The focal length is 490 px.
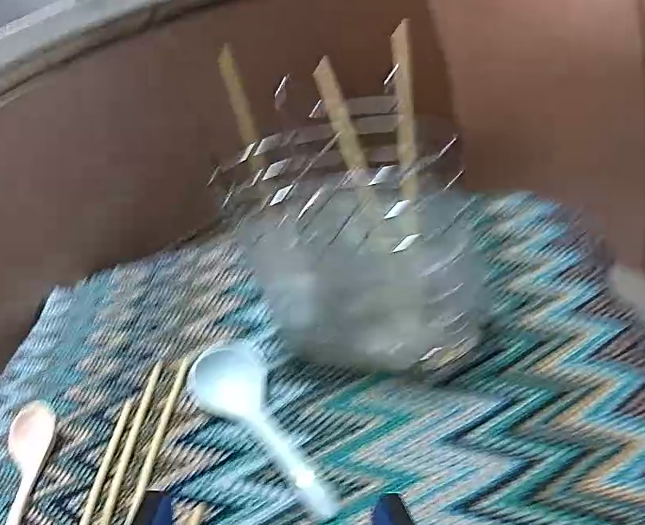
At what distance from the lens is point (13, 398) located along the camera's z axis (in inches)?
15.77

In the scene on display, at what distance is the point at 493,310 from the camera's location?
32.5cm

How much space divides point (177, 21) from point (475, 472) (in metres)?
0.646

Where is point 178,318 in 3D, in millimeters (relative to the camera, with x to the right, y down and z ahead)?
(-128, 47, 425)

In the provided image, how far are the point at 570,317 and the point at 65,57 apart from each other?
59.8 centimetres

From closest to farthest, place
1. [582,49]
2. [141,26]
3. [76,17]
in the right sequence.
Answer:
[76,17]
[141,26]
[582,49]

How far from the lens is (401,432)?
0.846 ft

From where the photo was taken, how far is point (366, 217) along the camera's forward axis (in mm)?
252

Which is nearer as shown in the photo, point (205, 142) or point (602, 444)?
point (602, 444)

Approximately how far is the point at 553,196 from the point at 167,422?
0.930m

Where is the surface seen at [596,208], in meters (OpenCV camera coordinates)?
(0.561, -0.139, 0.905)

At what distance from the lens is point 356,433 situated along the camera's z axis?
0.266 meters

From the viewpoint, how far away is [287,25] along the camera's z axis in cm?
72.7

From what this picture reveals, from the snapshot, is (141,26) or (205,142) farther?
(205,142)

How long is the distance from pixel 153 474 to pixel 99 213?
1.375 ft

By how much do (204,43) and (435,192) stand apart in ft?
1.696

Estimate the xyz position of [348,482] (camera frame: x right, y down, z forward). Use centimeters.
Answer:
(1.5, 11.3, 23.7)

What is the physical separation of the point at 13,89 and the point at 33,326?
0.305 metres

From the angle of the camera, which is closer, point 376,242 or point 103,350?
point 376,242

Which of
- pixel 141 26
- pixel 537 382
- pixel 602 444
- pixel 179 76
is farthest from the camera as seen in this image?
pixel 179 76

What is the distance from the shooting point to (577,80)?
2.617 ft

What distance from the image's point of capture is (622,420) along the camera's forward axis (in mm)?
222

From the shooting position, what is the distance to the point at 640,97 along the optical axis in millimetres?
716
